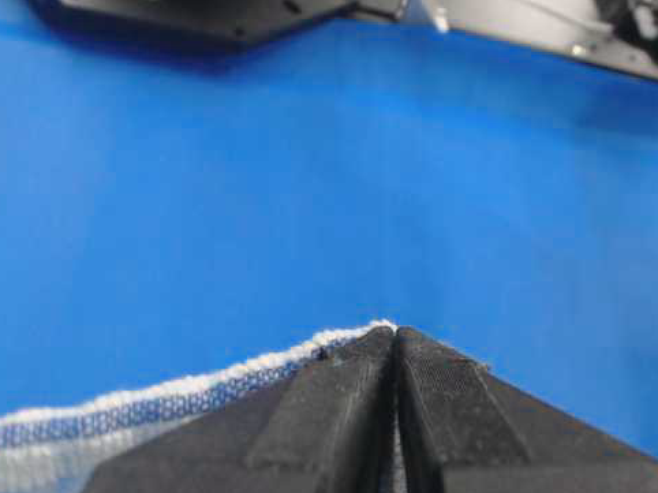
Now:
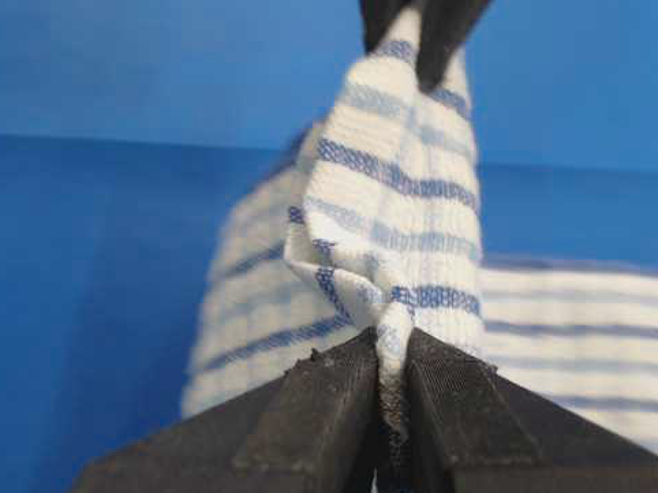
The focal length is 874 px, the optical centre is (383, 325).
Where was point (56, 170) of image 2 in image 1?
out of view
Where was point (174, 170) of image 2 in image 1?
out of view
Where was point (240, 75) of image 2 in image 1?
out of view
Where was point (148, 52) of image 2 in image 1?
out of view
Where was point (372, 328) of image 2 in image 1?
moved
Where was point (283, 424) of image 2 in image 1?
on the gripper
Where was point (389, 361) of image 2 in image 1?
moved
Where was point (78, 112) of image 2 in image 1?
out of view
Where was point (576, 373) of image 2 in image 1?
out of view
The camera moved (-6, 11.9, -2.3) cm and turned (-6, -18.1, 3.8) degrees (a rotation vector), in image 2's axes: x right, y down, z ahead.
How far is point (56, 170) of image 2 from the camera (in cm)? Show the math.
Same point in image 1: out of view, so can't triangulate
Depth ≈ 34.5 cm
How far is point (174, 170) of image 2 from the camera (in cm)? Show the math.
Same point in image 1: out of view, so can't triangulate
Depth ≈ 34.3 cm
